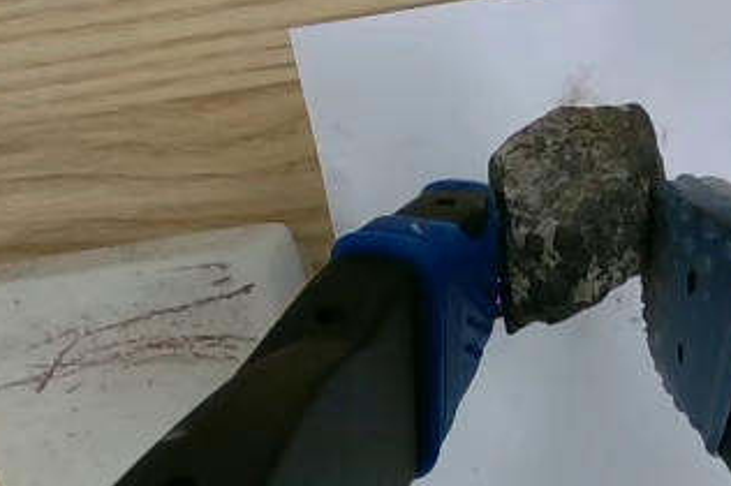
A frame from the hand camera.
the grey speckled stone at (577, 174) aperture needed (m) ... 0.022
